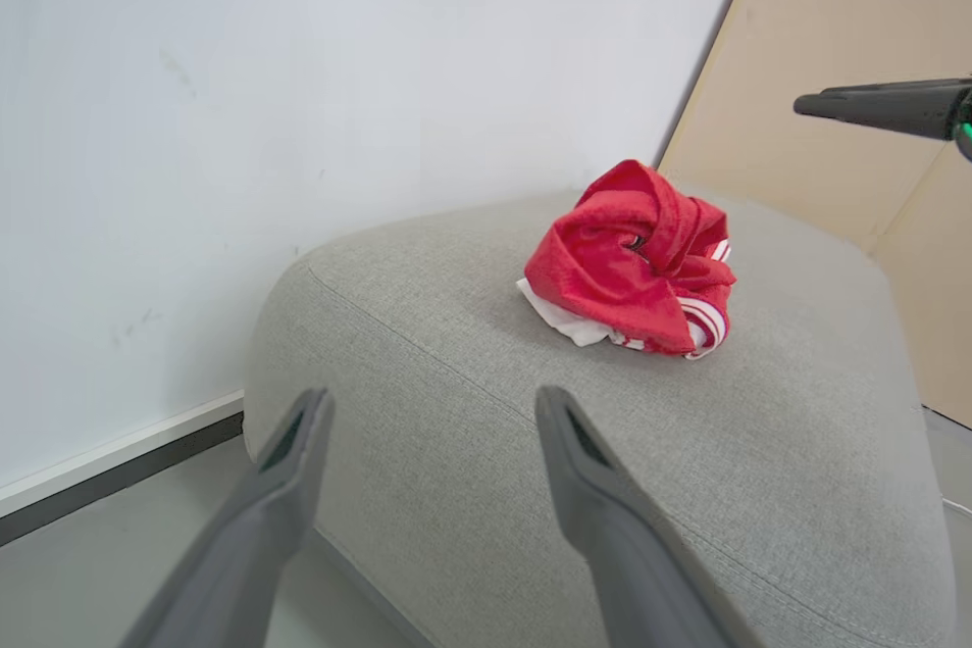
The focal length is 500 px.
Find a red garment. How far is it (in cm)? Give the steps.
Location: (626, 265)
Opposite edges: (612, 326), (680, 193)
Size in the image = sqrt((680 - 612)^2 + (326 - 193)^2) = 149 px
Actual size ≈ 10.7 cm
Distance from the camera = focal length * actual size / size in the image = 500 * 10.7 / 149 = 35.9 cm
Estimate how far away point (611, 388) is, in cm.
33.6
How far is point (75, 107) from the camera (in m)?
0.36
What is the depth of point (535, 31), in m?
0.71
